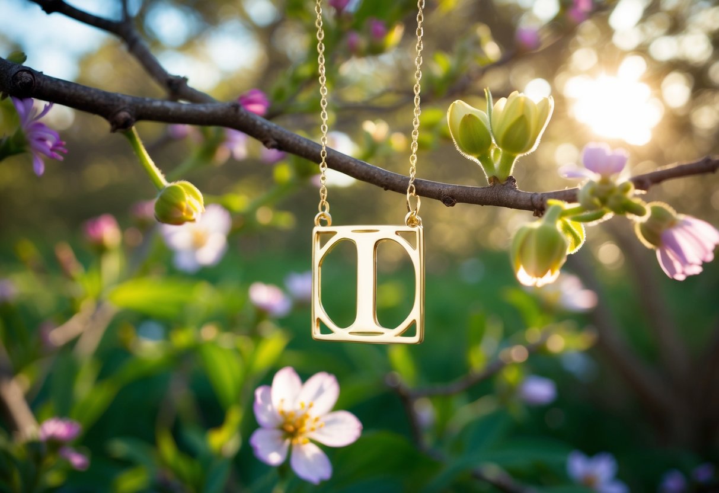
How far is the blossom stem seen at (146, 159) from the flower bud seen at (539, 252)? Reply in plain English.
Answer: Roughly 8.1 cm in a straight line.
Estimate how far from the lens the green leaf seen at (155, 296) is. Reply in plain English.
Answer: It's about 29.0 cm away.
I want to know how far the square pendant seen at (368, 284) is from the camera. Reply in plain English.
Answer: I'd say 19.3 cm.
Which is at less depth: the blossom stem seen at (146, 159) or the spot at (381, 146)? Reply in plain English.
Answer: The blossom stem seen at (146, 159), it seems.
